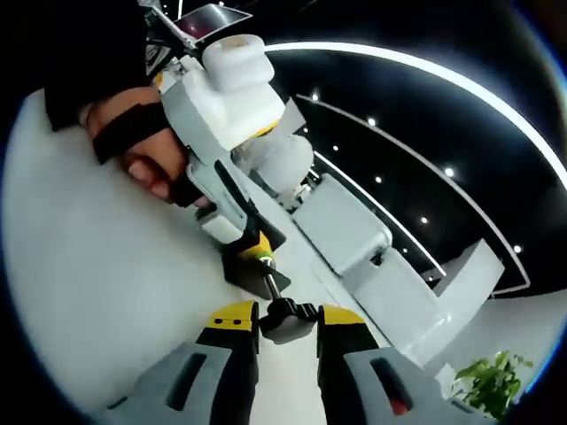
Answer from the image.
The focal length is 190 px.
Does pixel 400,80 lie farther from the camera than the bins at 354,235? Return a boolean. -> true
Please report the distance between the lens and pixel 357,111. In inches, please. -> I'd estimate 123.0 inches.
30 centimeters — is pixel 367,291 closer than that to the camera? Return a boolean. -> false
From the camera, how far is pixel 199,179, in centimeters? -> Looks like 10.7 centimeters.
